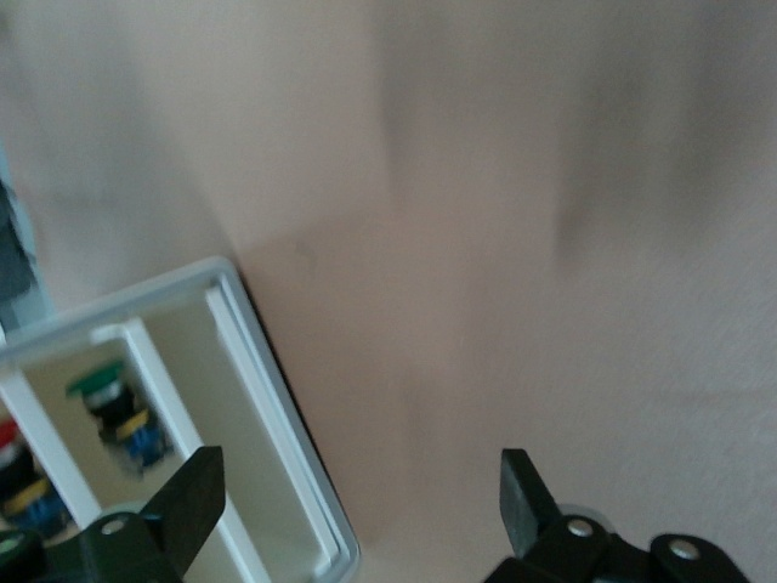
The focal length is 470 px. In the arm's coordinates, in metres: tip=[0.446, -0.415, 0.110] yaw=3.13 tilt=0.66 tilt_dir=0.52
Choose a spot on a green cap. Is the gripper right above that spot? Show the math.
Green cap: pixel (97, 381)
Spot straight below the gripper: (493, 339)
Gap right in the picture ≈ -0.232 m
Gap up in the picture ≈ -0.051 m
Picture right, in the arm's axes = (cos(yaw), sin(yaw)) = (cos(3.13), sin(3.13)) = (-1.000, 0.012)
Picture up, in the arm's axes = (-sin(yaw), cos(yaw)) = (-0.012, -1.000)
Move = gap right * picture right + gap up * picture up = -0.232 * (-1.000, 0.012) + (-0.051) * (-0.012, -1.000) = (0.233, 0.048) m
Target = tip + move = (0.446, -0.415) + (0.233, 0.048) = (0.679, -0.367) m
Distance to move = sqrt(0.233^2 + 0.048^2) = 0.238 m
Lined up (within 0.02 m)? 0.238 >= 0.02, so no
